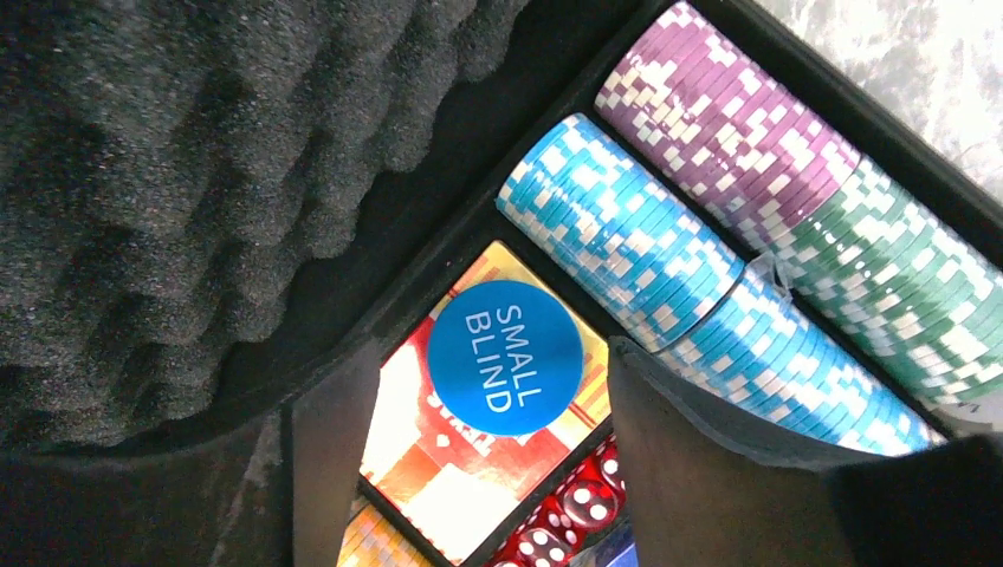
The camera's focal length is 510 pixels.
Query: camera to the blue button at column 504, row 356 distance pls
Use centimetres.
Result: 16.4 centimetres
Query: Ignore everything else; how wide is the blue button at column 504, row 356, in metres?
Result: 0.050 metres
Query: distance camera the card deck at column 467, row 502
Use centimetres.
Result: 17.1 centimetres
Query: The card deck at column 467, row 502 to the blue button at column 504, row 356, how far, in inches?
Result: 2.1 inches
